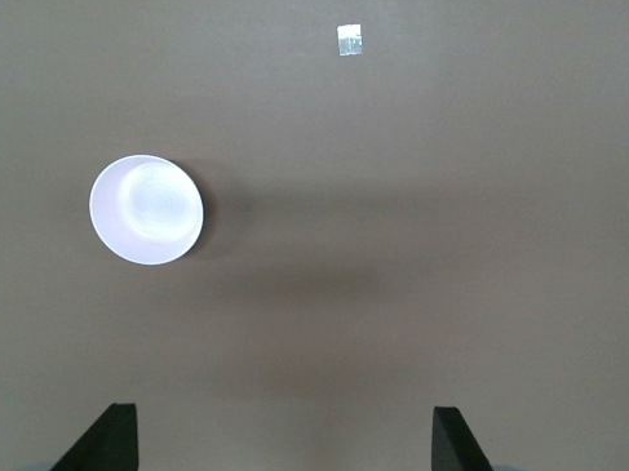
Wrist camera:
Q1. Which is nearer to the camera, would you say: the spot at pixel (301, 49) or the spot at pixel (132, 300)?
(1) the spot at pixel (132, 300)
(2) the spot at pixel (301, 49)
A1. 2

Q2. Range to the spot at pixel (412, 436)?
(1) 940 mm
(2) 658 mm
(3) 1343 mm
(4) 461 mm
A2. 2

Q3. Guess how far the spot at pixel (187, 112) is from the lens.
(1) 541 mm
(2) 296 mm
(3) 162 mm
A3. 1

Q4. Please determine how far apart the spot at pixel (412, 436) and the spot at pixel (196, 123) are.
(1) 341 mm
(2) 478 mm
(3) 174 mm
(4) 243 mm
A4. 2

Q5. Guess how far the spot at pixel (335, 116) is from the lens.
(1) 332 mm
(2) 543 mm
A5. 2

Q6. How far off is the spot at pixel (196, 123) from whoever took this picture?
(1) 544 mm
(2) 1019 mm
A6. 1

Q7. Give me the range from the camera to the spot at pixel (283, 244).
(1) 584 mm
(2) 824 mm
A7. 1

